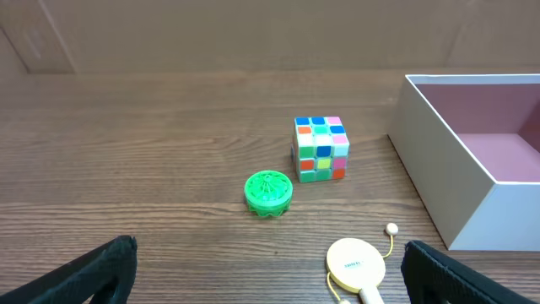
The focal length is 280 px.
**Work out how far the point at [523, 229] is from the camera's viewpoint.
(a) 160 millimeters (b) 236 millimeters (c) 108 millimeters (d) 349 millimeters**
b

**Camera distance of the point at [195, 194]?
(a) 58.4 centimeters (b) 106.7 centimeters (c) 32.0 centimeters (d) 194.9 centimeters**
c

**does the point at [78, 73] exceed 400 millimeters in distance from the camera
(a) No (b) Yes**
b

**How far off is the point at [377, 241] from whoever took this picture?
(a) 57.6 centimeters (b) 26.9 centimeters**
b

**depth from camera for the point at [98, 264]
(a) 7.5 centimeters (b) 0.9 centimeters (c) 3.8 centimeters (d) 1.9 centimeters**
a

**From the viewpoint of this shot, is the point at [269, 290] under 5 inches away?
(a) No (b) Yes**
a

